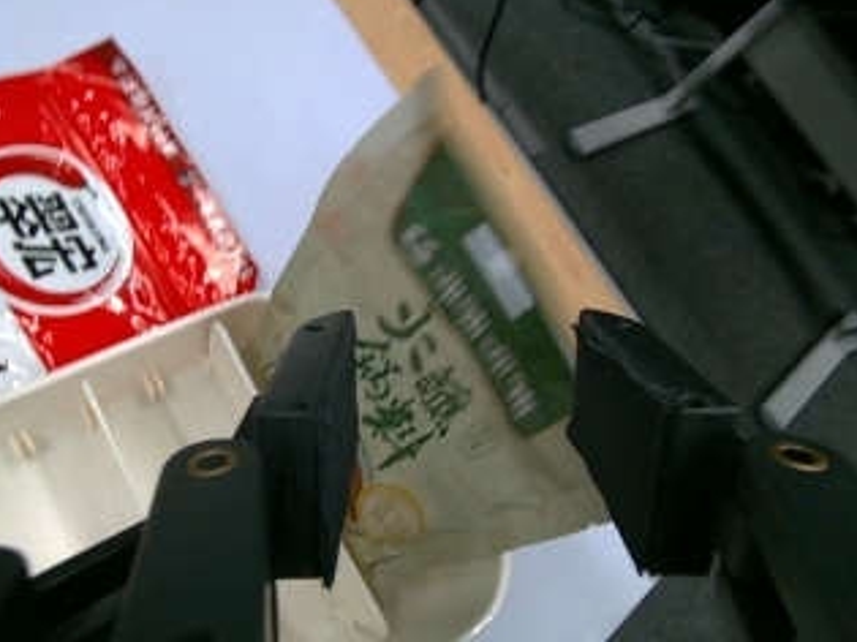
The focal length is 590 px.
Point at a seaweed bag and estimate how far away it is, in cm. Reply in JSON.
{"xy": [474, 488], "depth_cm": 18.3}
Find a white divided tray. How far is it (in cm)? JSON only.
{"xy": [25, 474], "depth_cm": 22.6}
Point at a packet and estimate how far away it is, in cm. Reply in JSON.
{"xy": [36, 235], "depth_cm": 25.7}
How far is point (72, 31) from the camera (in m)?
0.302
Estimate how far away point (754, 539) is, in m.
0.063
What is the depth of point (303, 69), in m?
0.353
